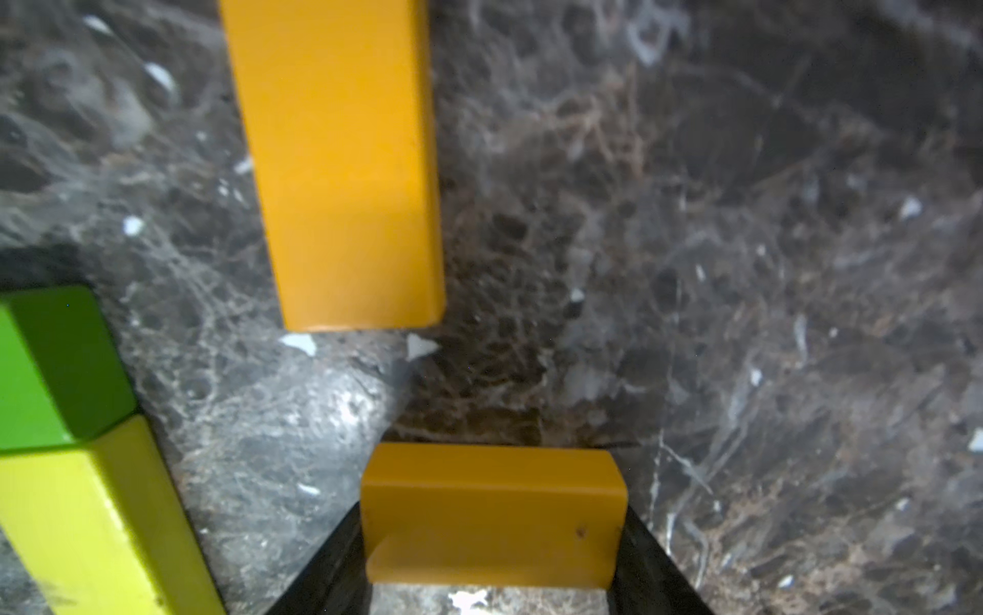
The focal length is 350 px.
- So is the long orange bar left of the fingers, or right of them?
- Left
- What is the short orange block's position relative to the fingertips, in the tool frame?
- Right by 1 millimeter, then up by 20 millimeters, then back by 10 millimeters
